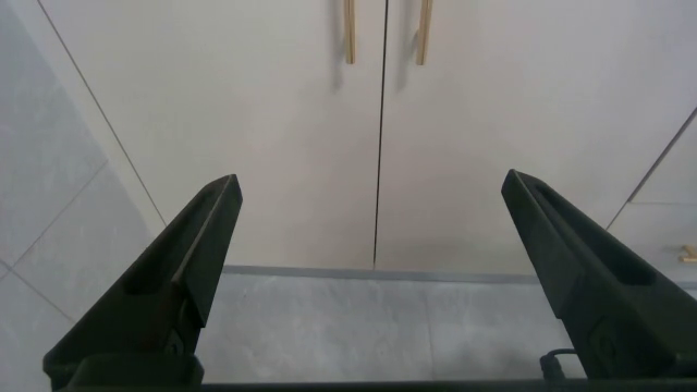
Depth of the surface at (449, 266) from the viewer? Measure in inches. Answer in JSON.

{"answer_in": 29.0}

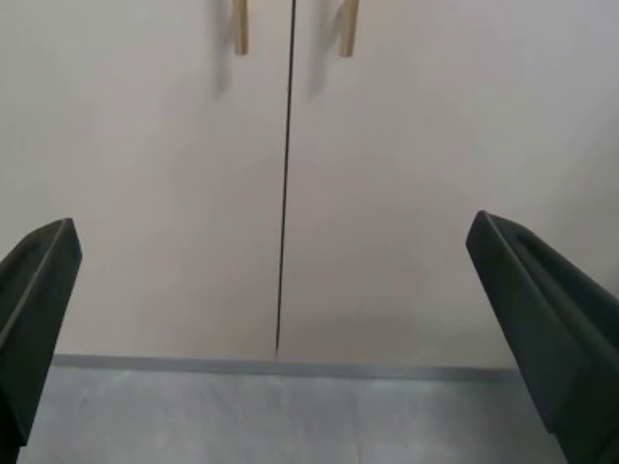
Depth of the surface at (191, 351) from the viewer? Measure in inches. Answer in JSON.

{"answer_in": 30.1}

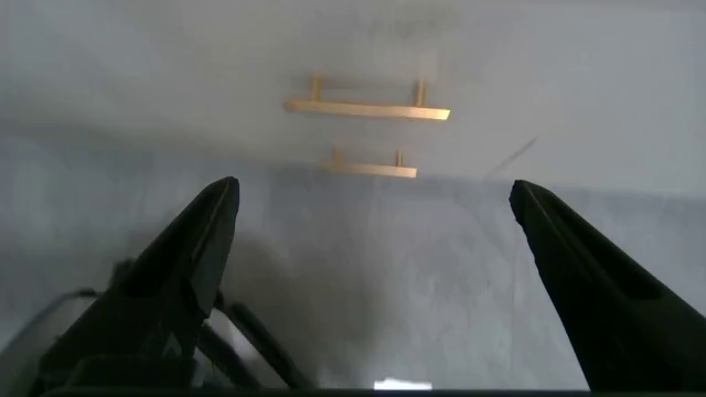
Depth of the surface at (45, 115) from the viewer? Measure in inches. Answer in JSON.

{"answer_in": 17.9}

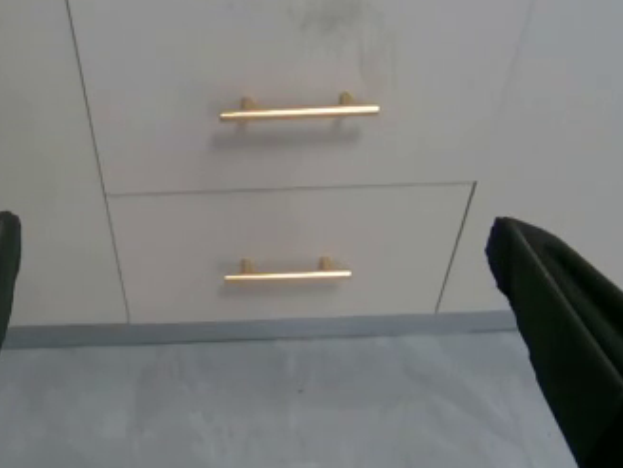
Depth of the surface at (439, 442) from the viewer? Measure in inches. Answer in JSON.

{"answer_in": 29.3}

